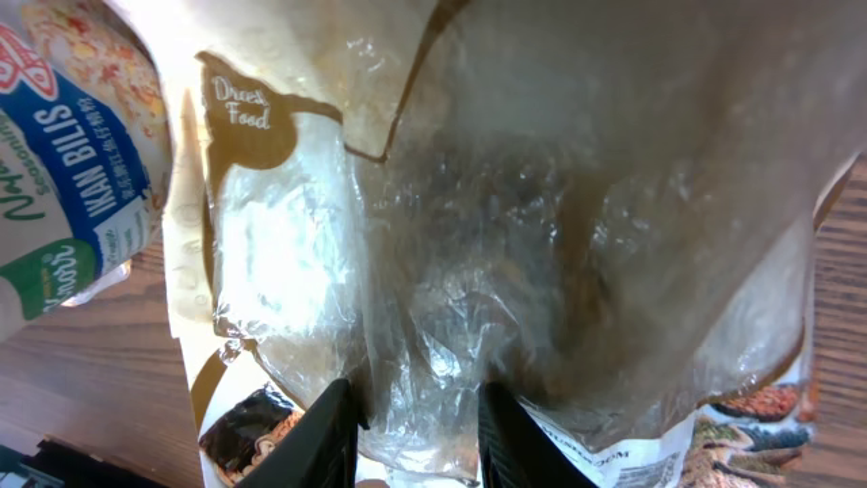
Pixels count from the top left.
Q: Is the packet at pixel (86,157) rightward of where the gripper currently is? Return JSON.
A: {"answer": false}
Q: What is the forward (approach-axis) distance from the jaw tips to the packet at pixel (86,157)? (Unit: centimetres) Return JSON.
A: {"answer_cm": 0.9}
